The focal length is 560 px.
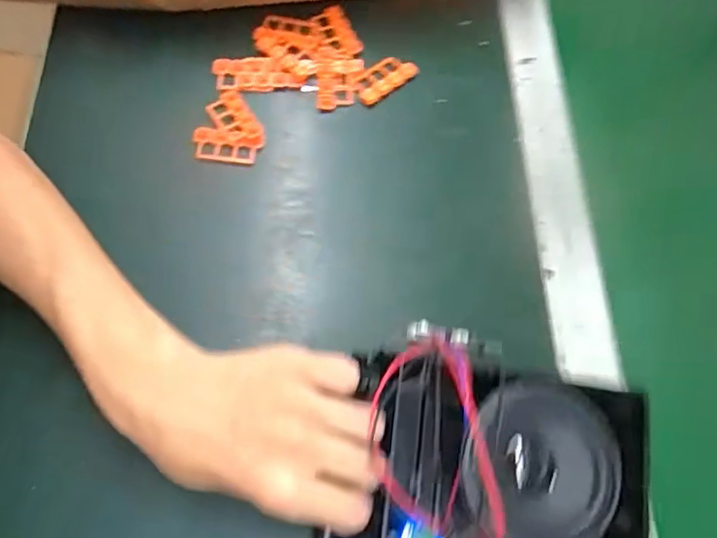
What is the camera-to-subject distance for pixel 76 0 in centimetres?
42.1

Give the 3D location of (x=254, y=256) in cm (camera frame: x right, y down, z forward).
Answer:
(-7.6, -0.9, 39.9)

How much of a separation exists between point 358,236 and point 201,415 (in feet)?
0.679

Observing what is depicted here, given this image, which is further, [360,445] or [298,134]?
[298,134]

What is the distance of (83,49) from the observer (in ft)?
1.336

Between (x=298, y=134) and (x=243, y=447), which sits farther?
(x=298, y=134)

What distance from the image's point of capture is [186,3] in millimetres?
440

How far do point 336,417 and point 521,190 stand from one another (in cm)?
25.7

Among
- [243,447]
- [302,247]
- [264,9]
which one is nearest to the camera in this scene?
[243,447]

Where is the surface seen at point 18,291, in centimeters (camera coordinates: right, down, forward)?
(-19.0, 1.2, 28.7)

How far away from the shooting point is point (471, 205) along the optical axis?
0.431m

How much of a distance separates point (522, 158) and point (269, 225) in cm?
20.5

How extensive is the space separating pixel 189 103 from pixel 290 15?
0.126 metres

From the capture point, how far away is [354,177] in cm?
43.1

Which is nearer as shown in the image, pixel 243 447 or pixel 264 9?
pixel 243 447

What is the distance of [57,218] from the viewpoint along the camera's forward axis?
0.297m

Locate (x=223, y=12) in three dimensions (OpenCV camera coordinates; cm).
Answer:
(-11.6, -22.0, 46.6)

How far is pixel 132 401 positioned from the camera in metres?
0.250

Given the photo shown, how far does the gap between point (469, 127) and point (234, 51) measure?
0.672 feet

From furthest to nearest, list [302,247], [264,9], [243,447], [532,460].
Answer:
[264,9] → [302,247] → [532,460] → [243,447]

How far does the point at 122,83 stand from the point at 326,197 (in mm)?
184

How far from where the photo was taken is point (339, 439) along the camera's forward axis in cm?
26.1

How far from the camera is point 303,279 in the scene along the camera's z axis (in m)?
0.401
